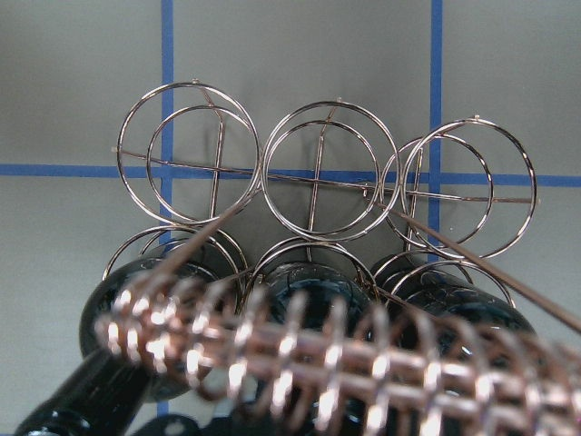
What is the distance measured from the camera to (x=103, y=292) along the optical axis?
0.697 feet

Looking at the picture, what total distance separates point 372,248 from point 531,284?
0.148 meters

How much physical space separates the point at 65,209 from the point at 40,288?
73 millimetres

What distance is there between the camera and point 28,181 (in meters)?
0.365

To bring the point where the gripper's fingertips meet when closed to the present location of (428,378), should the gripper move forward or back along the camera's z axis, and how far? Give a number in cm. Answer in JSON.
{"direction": "back", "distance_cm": 3.4}

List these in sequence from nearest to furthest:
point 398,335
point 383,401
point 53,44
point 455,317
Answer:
point 383,401 < point 455,317 < point 398,335 < point 53,44

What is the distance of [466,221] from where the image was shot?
1.229 ft

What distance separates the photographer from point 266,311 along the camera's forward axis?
0.672ft

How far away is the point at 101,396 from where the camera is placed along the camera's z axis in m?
0.133

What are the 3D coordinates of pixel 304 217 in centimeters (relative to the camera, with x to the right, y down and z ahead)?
(0.8, 0.2, 37.1)

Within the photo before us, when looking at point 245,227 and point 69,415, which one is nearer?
point 69,415

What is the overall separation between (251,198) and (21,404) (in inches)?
10.79

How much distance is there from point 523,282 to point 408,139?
0.544ft

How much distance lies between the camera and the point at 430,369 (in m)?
0.128

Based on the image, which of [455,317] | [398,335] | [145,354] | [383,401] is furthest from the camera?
[398,335]

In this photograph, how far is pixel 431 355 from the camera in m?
0.190

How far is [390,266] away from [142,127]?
0.246 meters

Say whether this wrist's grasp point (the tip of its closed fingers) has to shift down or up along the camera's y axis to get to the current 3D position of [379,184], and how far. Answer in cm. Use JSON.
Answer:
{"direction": "up", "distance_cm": 8.4}

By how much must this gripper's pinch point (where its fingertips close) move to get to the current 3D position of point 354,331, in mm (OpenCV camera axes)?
(17, -5, 41)

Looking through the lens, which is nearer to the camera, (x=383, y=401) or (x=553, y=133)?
(x=383, y=401)

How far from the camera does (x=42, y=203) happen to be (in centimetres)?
36.5

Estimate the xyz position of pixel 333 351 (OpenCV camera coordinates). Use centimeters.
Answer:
(1.2, 4.5, 13.7)

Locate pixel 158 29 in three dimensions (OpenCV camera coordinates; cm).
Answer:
(-11.9, -16.1, 36.4)

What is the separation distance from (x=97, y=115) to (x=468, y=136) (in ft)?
1.072

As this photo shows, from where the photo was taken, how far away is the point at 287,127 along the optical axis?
367 millimetres

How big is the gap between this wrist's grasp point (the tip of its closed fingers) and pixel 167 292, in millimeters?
87

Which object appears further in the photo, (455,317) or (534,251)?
(534,251)
